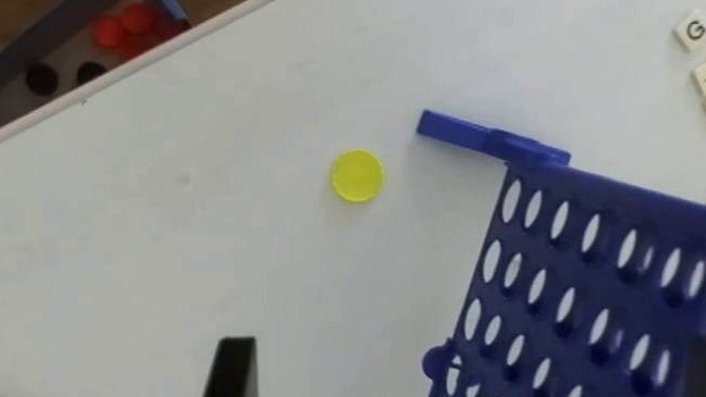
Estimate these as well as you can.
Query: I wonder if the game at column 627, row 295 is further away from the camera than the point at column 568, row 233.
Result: No
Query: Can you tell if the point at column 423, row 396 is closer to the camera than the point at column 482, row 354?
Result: No
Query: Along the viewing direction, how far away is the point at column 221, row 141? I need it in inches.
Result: About 18.5 inches
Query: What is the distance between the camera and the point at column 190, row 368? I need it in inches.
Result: About 19.1 inches
